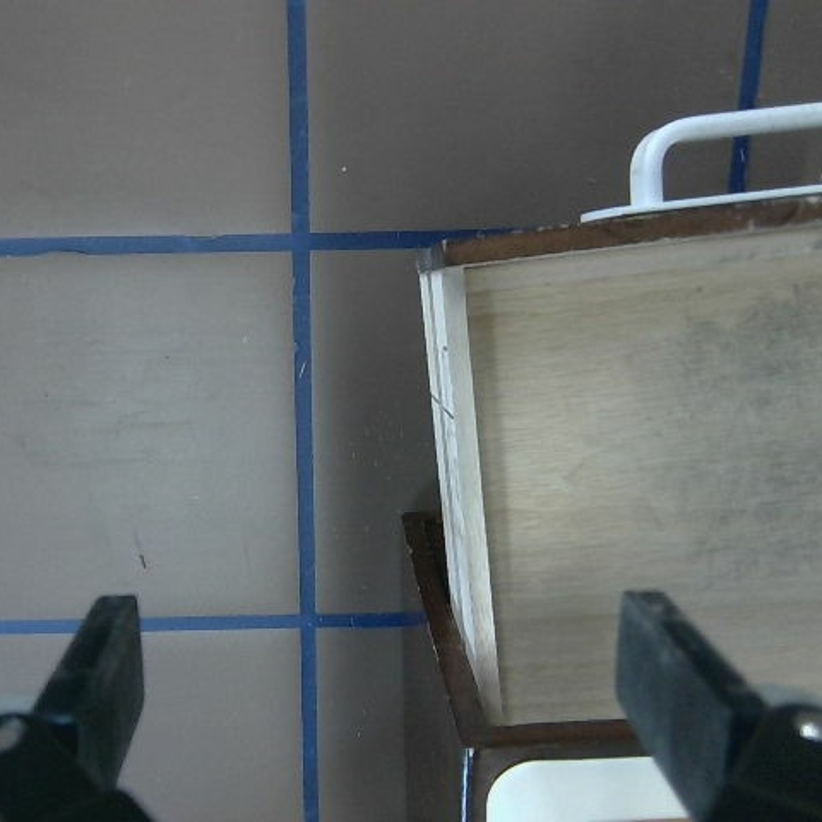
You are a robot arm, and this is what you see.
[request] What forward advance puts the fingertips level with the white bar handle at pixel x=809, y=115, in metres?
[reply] ~0.167m
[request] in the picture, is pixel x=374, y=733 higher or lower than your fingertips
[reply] lower
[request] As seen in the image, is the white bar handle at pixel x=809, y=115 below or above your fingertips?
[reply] above
